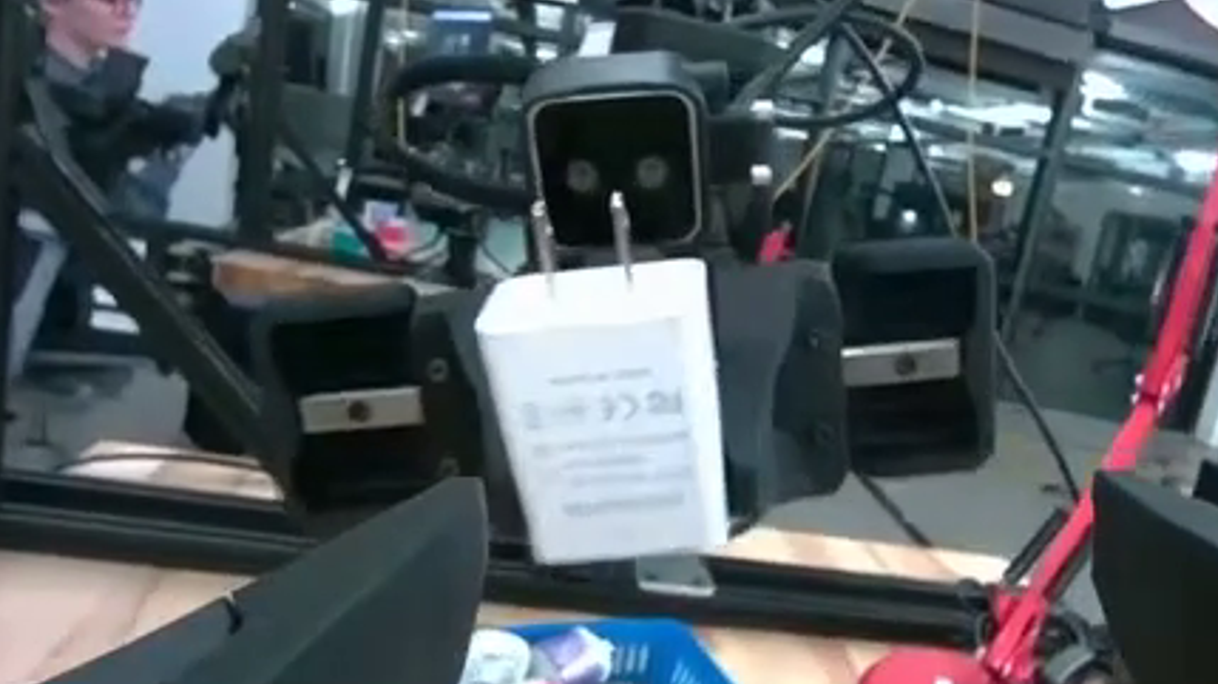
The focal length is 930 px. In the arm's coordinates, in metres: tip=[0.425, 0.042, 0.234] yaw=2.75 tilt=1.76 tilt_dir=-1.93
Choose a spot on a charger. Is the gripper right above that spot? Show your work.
Charger: pixel (597, 333)
Spot straight below the gripper: below the image
Offset right in the image ≈ -0.032 m
Offset up in the image ≈ 0.040 m
Image right, in the arm's axes = (cos(yaw), sin(yaw)) = (cos(2.75), sin(2.75)) = (-0.924, 0.382)
Image up, in the arm's axes = (-sin(yaw), cos(yaw)) = (-0.382, -0.924)
Move = offset right × image right + offset up × image up = -0.032 × (-0.924, 0.382) + 0.040 × (-0.382, -0.924) = (0.014, -0.049) m
Goal = tip + move = (0.425, 0.042) + (0.014, -0.049) = (0.439, -0.007) m
Length of the move = √(0.014² + (-0.049)²) = 0.051 m
Lined up (within 0.02 m)? 0.051 ≥ 0.02, so no
